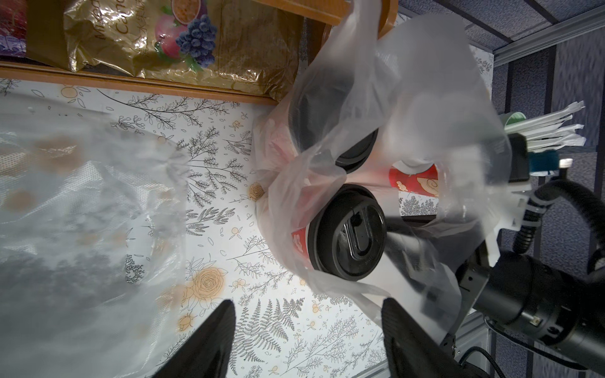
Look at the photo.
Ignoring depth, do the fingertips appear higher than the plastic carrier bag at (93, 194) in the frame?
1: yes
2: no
2
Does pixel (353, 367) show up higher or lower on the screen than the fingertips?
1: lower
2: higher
1
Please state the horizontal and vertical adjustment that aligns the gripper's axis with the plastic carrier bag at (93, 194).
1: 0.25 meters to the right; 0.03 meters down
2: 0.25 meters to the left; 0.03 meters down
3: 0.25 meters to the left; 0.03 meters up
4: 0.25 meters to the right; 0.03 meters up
2
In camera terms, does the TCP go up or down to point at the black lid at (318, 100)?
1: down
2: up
2
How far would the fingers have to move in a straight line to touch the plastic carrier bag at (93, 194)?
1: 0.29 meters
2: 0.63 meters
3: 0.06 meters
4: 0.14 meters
1
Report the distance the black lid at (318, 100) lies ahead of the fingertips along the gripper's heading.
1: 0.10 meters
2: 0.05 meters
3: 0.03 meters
1
